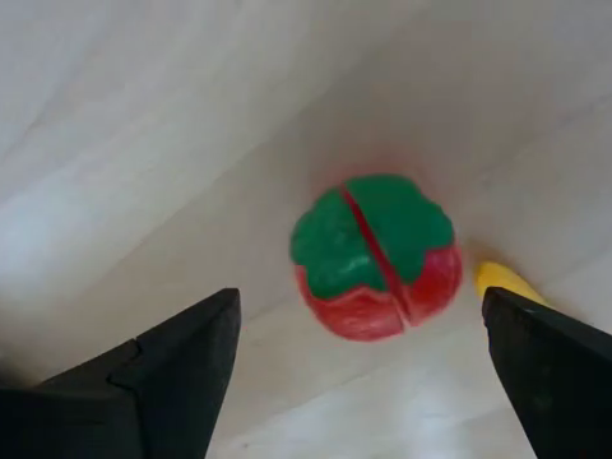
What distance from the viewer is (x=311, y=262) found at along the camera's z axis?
0.118 metres

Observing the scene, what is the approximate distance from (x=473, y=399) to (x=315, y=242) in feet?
0.368

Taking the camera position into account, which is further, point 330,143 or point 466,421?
point 466,421

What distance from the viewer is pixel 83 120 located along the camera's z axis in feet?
0.459

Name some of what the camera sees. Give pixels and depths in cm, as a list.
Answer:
- red strawberry [375,259]: 11.0 cm

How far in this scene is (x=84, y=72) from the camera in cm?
13.2

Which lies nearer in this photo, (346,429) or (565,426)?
(565,426)

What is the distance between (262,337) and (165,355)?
0.346ft

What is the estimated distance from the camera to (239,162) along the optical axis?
139 mm

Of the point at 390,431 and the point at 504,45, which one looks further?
the point at 390,431

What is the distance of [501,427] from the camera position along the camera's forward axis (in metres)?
0.179

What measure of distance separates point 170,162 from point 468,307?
0.120 m

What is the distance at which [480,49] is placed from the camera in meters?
0.113

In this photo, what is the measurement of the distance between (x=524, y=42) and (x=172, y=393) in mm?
121

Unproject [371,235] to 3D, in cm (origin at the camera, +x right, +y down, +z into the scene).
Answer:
(1.8, 0.2, 11.1)

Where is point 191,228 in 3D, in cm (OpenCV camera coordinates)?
(-4.2, 0.0, 15.4)

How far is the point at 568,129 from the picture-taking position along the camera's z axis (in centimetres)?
11.9

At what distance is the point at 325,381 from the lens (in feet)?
0.592
